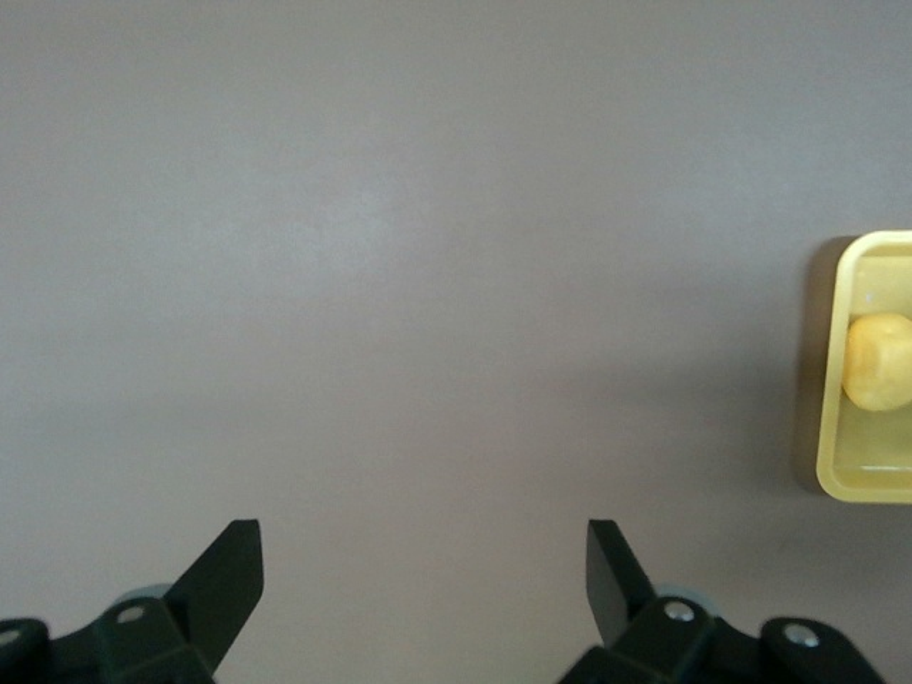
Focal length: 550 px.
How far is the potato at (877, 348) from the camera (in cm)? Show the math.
True size ≈ 9.2 cm
Edge pixels: (877, 314), (877, 411)
Size in pixels = 411 - 314 = 97 px
Distance = focal length * true size / size in pixels = 550 * 9.2 / 97 = 52.2 cm
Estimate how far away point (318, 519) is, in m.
0.630
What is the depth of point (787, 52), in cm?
50.4
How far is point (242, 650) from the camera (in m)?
0.671
